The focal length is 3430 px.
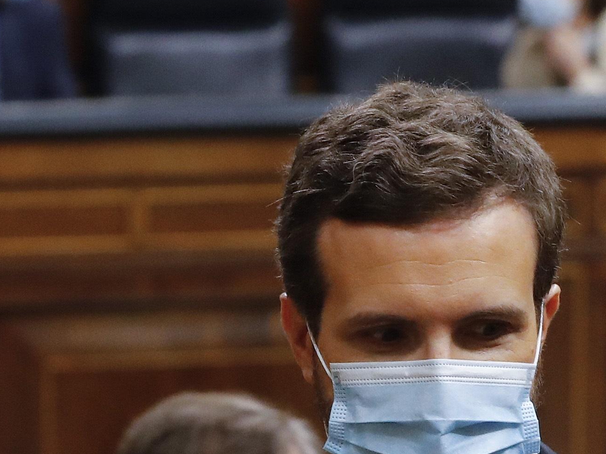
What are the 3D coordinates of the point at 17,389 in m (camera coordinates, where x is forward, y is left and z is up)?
(5.28, 0.44, -0.25)

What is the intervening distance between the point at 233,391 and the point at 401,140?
11.7ft

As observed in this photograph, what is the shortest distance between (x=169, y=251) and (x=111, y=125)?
218 millimetres

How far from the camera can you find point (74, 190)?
544 cm

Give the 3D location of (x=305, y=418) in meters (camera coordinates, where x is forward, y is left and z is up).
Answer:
(5.30, 0.00, -0.30)

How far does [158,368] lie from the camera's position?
5327 mm

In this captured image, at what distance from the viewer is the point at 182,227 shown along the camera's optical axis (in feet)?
17.9

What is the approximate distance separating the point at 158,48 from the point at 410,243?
6.19m

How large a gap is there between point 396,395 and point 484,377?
5cm

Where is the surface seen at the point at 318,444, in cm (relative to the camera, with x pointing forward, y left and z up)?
(277, -1, -18)

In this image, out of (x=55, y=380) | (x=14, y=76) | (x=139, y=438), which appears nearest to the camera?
(x=139, y=438)

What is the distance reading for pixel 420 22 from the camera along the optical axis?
8.09 meters

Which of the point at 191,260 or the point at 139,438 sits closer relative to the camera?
the point at 139,438

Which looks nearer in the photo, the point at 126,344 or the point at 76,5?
the point at 126,344

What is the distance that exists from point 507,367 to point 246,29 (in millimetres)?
6230

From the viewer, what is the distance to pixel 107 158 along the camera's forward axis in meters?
5.44

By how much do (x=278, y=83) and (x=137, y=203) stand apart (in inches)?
101

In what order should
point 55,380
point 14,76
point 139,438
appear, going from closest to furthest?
point 139,438 → point 55,380 → point 14,76

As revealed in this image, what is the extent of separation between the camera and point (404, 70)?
7.92m

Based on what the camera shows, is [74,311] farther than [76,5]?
No

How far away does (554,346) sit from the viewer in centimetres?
539

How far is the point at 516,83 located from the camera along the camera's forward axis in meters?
7.20

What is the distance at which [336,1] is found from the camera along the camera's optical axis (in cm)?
810
